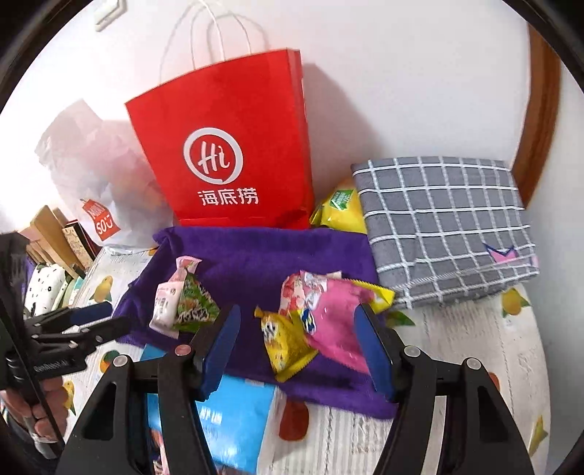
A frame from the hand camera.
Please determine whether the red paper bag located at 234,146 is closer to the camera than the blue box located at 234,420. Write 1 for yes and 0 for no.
0
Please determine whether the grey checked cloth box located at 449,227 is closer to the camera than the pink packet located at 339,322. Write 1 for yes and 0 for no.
0
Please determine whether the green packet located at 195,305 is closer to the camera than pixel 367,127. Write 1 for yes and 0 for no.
1
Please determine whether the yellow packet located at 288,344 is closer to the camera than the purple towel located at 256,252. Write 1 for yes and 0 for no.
1
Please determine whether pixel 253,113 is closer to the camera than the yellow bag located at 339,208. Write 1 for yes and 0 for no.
1
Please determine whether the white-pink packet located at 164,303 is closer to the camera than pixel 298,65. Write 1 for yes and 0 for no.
0
